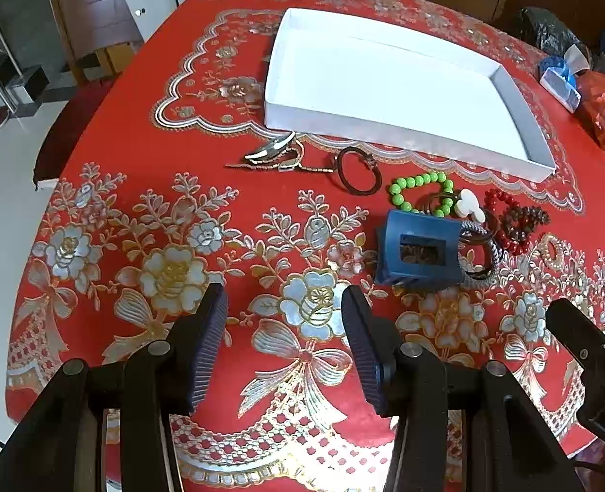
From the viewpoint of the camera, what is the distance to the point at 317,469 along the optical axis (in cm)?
15.9

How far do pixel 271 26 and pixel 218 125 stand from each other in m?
0.21

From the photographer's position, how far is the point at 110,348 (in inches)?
6.72

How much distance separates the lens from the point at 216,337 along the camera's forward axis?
0.325 feet

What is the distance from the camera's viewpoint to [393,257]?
197mm

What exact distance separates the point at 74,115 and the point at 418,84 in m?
0.89

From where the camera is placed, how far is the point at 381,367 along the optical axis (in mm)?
76

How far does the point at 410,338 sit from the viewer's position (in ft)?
0.65

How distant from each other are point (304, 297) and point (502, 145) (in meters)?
0.30

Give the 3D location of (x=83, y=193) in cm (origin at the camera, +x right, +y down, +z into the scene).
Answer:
(-19.3, -4.3, 21.0)

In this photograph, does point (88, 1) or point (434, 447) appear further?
point (88, 1)

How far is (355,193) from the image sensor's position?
0.765ft

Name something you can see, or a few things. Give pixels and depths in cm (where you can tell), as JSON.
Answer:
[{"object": "green bead bracelet", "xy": [419, 180]}, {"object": "shallow white tray", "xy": [282, 109], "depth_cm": 22.7}, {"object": "blue square clip", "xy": [418, 252], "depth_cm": 21.3}, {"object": "dark thin bangle", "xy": [357, 172]}]

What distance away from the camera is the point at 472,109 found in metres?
0.30

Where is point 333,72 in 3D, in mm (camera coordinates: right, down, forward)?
(37, -192, 292)

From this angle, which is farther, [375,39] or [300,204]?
[375,39]

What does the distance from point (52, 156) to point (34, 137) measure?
1036 millimetres

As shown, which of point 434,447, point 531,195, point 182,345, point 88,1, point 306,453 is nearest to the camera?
point 434,447
